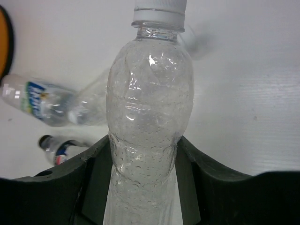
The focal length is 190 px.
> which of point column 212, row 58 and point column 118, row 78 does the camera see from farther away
Point column 212, row 58
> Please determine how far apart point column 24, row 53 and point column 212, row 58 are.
37.8 cm
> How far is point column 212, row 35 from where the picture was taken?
23.5 cm
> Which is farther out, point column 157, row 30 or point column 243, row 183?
Point column 157, row 30
